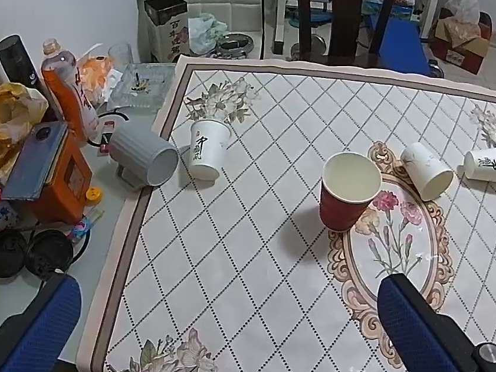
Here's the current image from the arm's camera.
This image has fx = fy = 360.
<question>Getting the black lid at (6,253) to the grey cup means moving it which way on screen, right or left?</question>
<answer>Right</answer>
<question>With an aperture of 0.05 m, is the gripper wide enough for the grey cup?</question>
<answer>No</answer>
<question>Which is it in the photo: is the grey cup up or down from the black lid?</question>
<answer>Up</answer>
